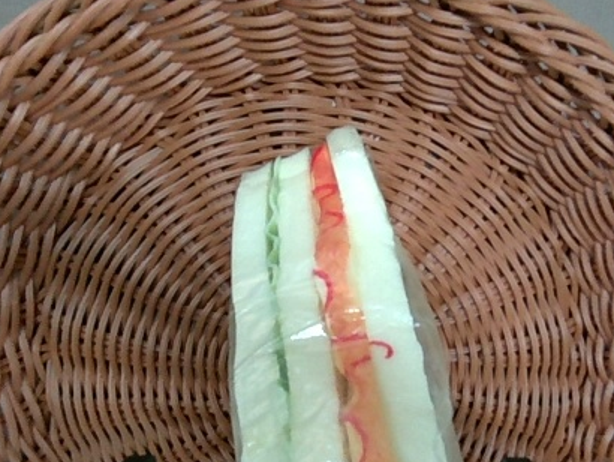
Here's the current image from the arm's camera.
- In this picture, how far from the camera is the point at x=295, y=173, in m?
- 0.192 m
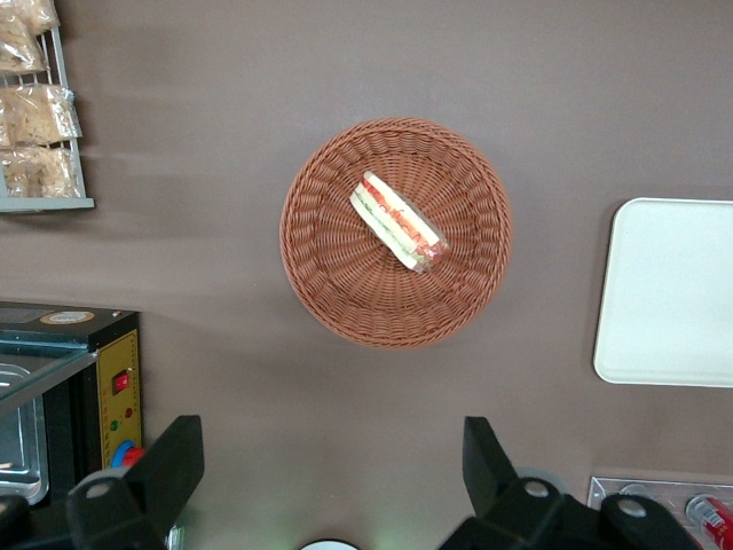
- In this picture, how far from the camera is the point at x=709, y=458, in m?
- 0.669 m
